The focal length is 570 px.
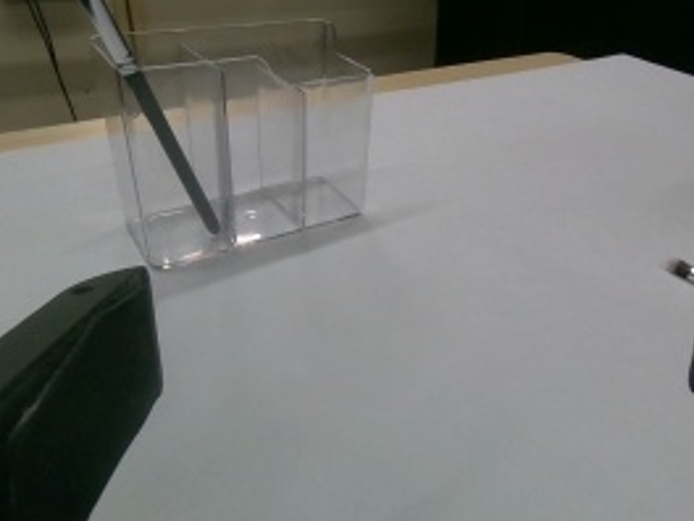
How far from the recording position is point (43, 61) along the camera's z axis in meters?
1.321

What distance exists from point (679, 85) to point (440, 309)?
49.1 cm

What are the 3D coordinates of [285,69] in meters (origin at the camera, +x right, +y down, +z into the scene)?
(-0.035, -0.108, 0.323)

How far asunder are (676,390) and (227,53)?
0.271 m

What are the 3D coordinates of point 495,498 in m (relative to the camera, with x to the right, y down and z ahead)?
(0.050, 0.080, 0.192)

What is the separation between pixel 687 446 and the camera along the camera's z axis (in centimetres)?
21.1

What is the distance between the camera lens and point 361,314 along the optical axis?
0.269 m

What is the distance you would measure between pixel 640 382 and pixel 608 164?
0.234m

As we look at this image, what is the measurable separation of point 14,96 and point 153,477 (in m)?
1.403

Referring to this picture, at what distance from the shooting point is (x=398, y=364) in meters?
0.243

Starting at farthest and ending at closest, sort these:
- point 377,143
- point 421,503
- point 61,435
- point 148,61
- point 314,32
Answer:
point 377,143, point 314,32, point 148,61, point 421,503, point 61,435

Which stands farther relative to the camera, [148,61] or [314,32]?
[314,32]

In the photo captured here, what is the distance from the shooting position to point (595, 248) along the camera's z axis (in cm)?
32.2

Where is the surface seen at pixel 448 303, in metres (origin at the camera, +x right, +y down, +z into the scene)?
(0.049, 0.021, 0.277)

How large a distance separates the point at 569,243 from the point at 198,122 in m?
0.214

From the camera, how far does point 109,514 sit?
0.184 metres

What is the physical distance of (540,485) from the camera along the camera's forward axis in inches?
7.71

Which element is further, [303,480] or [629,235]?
[629,235]

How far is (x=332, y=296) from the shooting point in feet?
0.917

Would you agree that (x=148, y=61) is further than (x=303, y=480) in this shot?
Yes

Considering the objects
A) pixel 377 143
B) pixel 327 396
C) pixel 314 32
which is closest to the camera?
pixel 327 396

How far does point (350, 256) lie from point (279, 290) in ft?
0.153

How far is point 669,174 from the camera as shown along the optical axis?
408 millimetres
